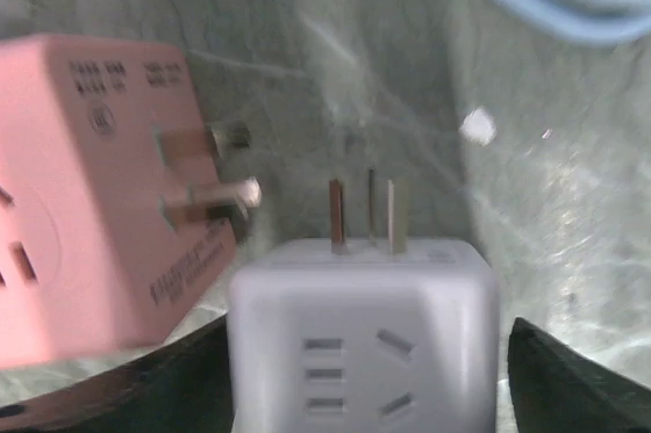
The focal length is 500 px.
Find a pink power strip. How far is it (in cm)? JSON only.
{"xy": [58, 273], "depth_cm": 9.1}
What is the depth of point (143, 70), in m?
0.11
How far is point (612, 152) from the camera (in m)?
0.14
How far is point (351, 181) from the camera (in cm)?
14.7
